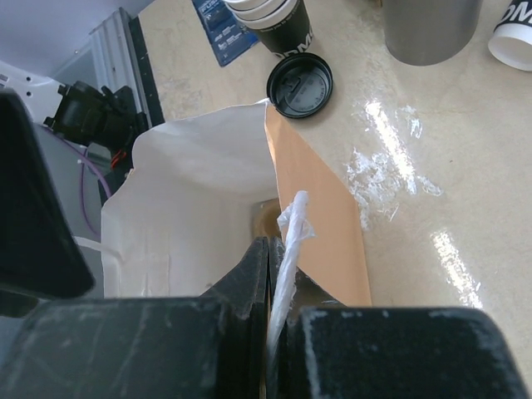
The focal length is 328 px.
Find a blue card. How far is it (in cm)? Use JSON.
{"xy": [221, 29], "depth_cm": 55.4}
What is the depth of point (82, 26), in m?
0.687
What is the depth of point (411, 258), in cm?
37.2
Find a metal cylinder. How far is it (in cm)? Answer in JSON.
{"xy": [428, 29], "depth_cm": 34.5}
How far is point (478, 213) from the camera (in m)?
0.352
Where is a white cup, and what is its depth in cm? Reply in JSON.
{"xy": [514, 34], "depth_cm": 31.8}
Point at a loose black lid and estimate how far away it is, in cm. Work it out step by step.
Position in the image: (299, 86)
Endpoints: (278, 62), (323, 108)
Span in pixels = sqrt((323 - 278)^2 + (108 - 62)^2) = 64 px
Actual span ≈ 9.2 cm
Depth = focal length * actual span / span in pixels = 328 * 9.2 / 64 = 47.1 cm
